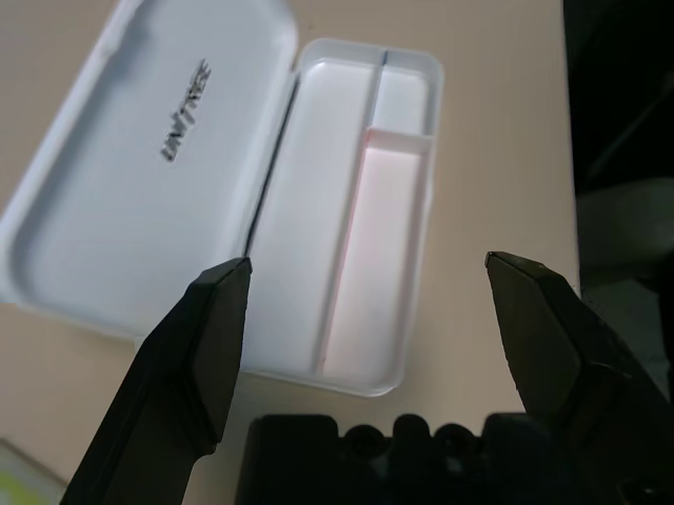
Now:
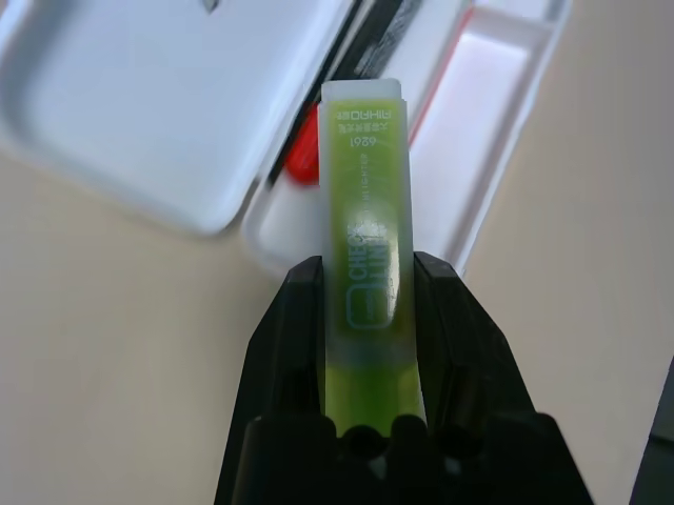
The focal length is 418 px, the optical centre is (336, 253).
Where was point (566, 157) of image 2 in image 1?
[466, 231]
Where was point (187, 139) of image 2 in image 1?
[161, 272]
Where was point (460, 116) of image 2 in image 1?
[380, 213]
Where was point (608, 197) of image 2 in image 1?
hidden
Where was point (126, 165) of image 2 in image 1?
[113, 306]
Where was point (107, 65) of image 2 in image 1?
[93, 223]
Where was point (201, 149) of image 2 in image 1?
[174, 279]
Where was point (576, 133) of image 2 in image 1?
[469, 211]
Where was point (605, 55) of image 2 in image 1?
[471, 153]
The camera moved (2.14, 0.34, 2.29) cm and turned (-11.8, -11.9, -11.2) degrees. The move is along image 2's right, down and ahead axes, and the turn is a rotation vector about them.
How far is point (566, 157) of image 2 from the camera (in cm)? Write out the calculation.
In image 1: (466, 231)
Lens distortion: small
With the camera's turn undone = (466, 231) rotated by (11.8, 11.9, 11.2) degrees = (586, 175)
Parallax in x = 586 − 566 = 20 px
Pixels from centre = 586 − 336 = 250 px
Depth = (focal length × move right − pixels from centre × move ahead) / parallax = (418 × 2.14 − 250 × 2.29) / 20 = (894.52 − 572.5) / 20 = 322.02 / 20 = 16.1 cm
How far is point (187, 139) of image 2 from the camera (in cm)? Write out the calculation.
In image 1: (161, 272)
Lens distortion: small
With the camera's turn undone = (161, 272) rotated by (11.8, 11.9, 11.2) degrees = (261, 162)
Parallax in x = 261 − 187 = 74 px
Pixels from centre = 261 − 336 = -75 px
Depth = (focal length × move right − pixels from centre × move ahead) / parallax = (418 × 2.14 − (-75) × 2.29) / 74 = (894.52 − (-171.75)) / 74 = 1066.27 / 74 = 14.4 cm
